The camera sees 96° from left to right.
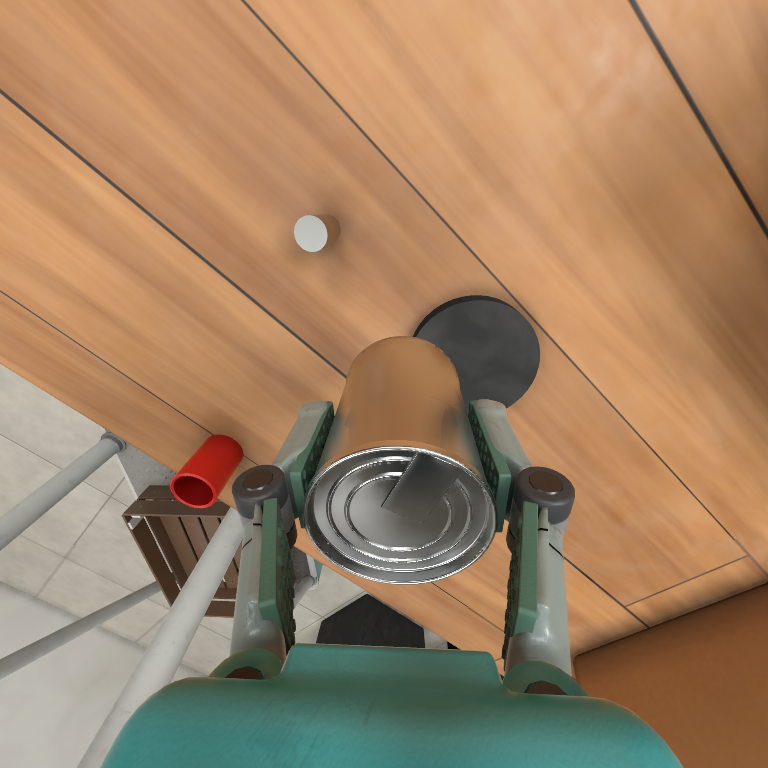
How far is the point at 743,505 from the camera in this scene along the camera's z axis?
335 mm

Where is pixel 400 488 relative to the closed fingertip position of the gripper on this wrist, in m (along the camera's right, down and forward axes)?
(-0.002, 0.007, -0.037)

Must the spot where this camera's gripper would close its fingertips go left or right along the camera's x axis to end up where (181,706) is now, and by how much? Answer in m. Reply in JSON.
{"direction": "left", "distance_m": 0.032}

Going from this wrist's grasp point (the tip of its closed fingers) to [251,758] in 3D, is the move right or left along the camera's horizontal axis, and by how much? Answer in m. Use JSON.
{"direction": "left", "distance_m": 0.022}

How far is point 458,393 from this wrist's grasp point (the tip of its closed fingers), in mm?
31

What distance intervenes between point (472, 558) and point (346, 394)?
72mm

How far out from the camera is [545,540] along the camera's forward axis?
3.13 inches

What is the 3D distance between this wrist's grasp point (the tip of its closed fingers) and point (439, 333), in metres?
0.143

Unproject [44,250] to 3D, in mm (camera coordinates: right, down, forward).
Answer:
(-260, -102, 265)

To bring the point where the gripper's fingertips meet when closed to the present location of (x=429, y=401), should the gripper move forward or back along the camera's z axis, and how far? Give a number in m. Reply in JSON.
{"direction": "back", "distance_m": 0.021}

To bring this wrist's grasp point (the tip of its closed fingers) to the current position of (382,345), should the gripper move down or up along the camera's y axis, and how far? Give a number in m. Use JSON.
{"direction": "up", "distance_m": 0.041}

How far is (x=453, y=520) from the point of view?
4.14 inches

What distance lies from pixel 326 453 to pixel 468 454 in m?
0.042

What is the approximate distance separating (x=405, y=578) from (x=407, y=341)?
0.095 m

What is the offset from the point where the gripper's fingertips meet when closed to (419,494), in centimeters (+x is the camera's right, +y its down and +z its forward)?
(0.4, 0.9, -3.6)

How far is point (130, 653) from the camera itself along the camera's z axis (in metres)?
2.050

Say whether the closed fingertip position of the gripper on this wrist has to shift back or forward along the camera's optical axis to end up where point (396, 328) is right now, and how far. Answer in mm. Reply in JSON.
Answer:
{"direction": "forward", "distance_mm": 141}

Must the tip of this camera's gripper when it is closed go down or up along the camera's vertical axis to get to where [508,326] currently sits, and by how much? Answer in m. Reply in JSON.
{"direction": "up", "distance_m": 0.065}

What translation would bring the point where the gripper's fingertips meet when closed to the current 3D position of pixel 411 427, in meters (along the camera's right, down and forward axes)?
(0.001, -0.011, -0.036)

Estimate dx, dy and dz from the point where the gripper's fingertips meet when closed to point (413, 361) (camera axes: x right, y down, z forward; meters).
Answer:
(0.006, -0.032, 0.005)
